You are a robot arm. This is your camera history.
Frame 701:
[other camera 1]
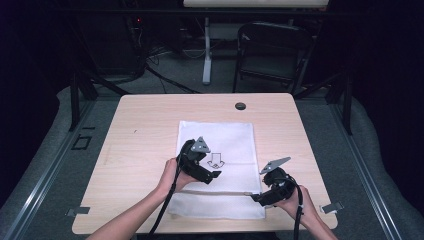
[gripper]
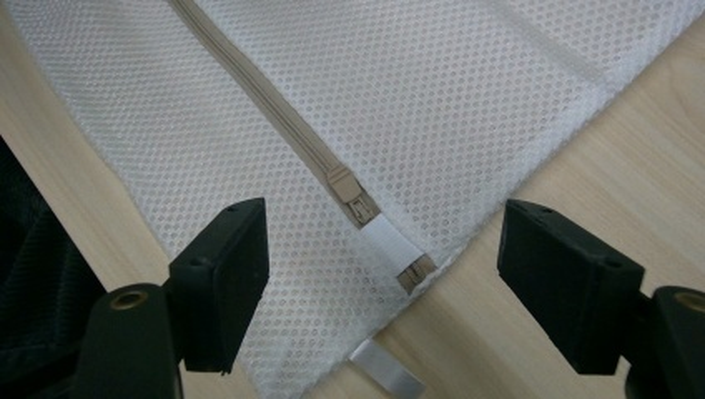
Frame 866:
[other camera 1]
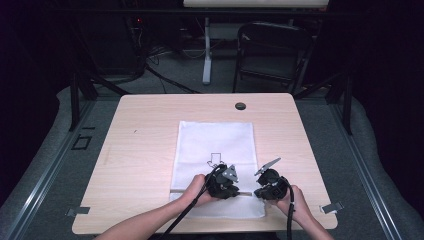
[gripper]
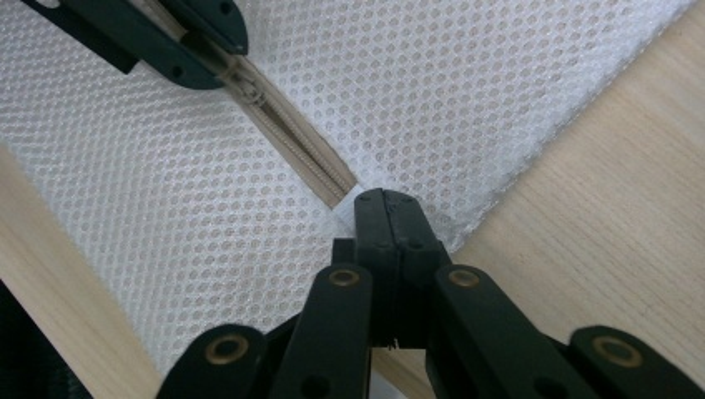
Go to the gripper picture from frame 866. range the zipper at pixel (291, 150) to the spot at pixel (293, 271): 38 mm
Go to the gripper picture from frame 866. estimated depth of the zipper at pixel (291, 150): 115 mm
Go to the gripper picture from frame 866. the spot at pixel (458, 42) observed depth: 110 mm
